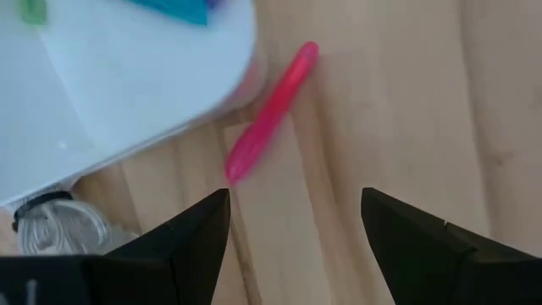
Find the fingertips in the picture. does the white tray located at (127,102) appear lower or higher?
higher
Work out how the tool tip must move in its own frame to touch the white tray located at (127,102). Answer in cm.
9.9 cm to the left / 2.9 cm up / 7.0 cm forward
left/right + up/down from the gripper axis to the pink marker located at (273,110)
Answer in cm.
1.0 cm to the left / 2.6 cm up
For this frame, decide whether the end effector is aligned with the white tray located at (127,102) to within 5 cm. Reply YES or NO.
NO
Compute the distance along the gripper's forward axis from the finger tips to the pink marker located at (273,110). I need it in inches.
2.2 in
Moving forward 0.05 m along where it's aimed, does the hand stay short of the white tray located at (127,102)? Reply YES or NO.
YES
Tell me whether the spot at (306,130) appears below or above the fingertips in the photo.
above
